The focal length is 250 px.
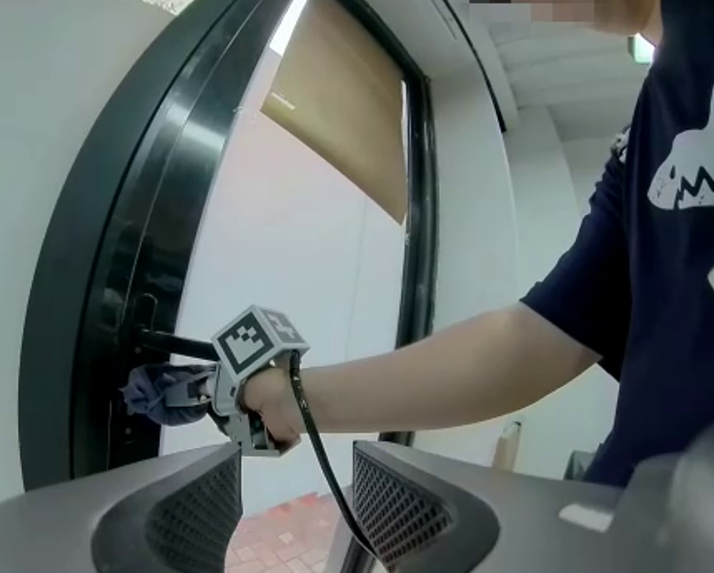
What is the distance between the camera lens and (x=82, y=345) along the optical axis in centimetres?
16.6

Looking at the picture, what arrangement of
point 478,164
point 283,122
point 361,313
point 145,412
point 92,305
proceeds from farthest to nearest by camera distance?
point 478,164 → point 361,313 → point 283,122 → point 145,412 → point 92,305

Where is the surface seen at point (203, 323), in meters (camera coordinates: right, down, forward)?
(-0.238, 0.054, 0.342)

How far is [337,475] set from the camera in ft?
1.838

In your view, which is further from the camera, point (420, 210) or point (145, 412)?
point (420, 210)

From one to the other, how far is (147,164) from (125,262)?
13.7cm

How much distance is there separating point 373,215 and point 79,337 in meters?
0.717

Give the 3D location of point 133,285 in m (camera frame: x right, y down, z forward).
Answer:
(-0.275, -0.012, 0.238)

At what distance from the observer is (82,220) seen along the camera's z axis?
17.3cm

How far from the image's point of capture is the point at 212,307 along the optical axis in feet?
1.168

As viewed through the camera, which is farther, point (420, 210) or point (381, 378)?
point (420, 210)

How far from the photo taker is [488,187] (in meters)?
0.930

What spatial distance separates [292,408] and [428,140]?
1178 millimetres

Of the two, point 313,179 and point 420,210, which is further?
point 420,210

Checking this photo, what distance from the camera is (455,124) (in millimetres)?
1061

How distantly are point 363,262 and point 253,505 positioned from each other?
64.3cm

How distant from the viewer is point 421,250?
94.0cm

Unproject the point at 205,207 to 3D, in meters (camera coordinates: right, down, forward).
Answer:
(-0.232, -0.136, 0.351)

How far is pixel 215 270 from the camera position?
36.7 cm

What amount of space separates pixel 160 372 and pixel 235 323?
14.1 cm

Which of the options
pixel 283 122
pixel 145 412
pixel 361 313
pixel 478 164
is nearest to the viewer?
pixel 145 412

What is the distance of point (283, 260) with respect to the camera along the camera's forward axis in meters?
0.482

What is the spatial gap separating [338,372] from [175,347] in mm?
193
